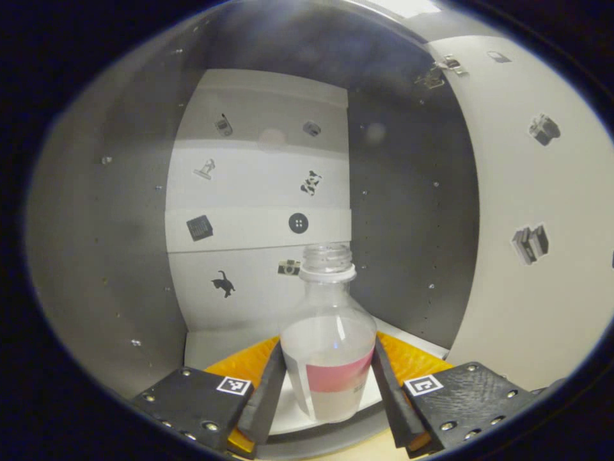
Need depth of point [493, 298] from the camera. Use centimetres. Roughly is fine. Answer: 16 centimetres
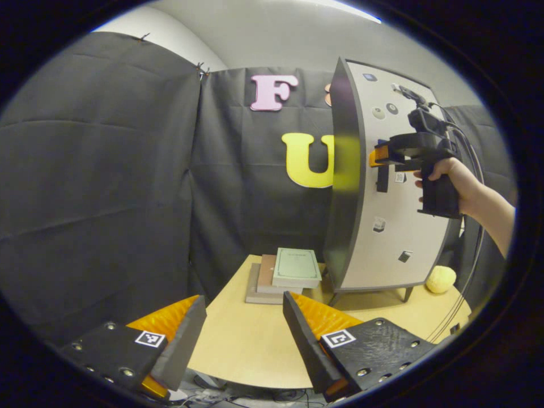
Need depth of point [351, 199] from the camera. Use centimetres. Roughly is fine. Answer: 52 centimetres
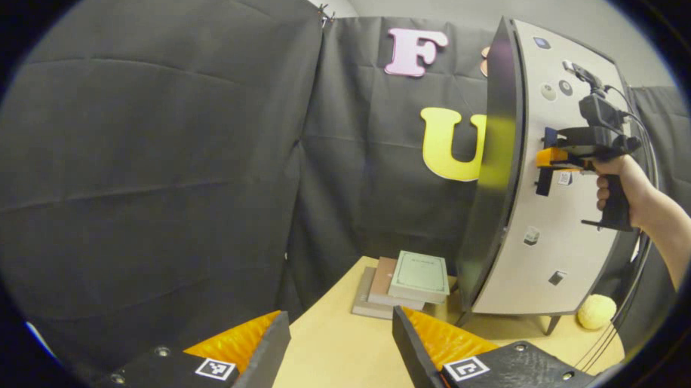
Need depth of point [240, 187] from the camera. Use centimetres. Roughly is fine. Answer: 86 centimetres
